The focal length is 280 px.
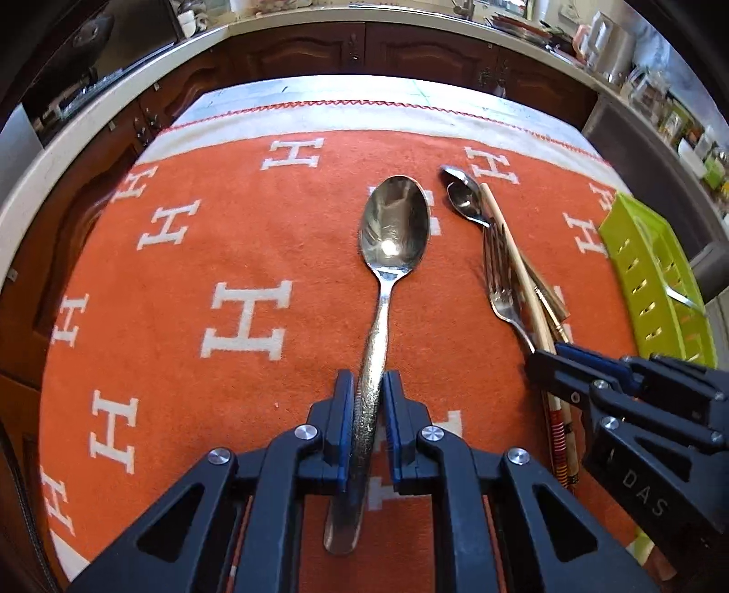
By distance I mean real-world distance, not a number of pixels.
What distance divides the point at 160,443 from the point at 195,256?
115 mm

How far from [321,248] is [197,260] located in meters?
0.081

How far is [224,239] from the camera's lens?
161mm

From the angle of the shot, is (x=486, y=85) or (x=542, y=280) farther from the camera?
(x=486, y=85)

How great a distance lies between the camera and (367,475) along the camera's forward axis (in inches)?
4.13

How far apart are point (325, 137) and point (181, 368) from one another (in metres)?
0.215

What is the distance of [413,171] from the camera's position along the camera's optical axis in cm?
19.5

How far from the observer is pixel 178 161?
0.663ft

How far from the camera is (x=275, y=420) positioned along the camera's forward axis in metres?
0.118

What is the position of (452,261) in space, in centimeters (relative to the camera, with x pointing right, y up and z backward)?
(5.3, 2.9, -16.0)

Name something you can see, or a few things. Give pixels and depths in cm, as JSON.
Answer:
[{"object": "orange H-patterned cloth", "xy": [228, 228], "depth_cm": 16.5}, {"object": "large steel spoon", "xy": [394, 228], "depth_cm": 15.7}]

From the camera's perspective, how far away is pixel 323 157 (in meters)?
0.199

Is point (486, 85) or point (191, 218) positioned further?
point (486, 85)

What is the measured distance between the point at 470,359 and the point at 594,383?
0.066 metres

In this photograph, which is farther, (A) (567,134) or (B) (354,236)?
(A) (567,134)

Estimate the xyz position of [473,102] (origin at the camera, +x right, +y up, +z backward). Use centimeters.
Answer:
(15.3, 28.8, -29.0)

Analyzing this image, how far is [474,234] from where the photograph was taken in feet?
0.561

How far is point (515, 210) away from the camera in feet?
0.610
